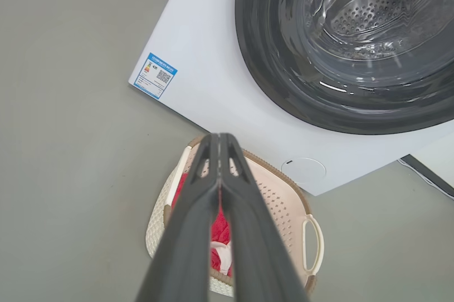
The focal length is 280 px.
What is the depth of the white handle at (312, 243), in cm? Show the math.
True size ~ 10.8 cm
Edges: (312, 216), (313, 274)
Size in pixels = sqrt((313 - 312)**2 + (274 - 216)**2) = 58 px
Depth = focal length * true size / size in pixels = 280 * 10.8 / 58 = 52.1 cm
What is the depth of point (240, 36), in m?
0.49
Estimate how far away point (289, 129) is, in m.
0.65
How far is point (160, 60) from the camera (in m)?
0.60
